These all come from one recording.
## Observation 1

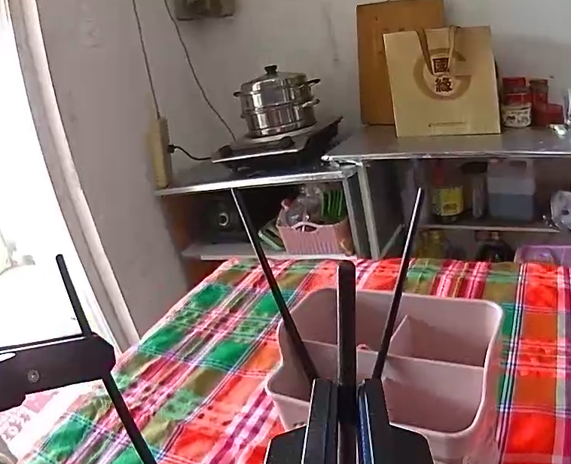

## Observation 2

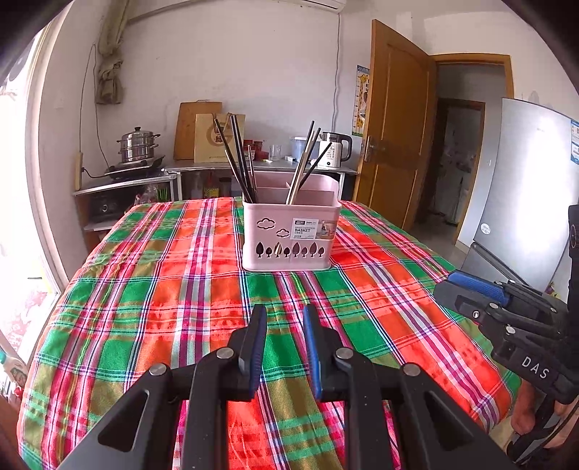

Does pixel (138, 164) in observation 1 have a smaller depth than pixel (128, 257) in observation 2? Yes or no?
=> No
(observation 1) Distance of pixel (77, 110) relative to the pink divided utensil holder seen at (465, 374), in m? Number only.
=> 1.38
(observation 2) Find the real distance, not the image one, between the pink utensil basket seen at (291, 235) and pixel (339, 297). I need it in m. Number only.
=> 0.12
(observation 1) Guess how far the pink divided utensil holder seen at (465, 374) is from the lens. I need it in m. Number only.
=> 0.26
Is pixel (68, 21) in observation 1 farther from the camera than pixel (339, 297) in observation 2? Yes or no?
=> Yes
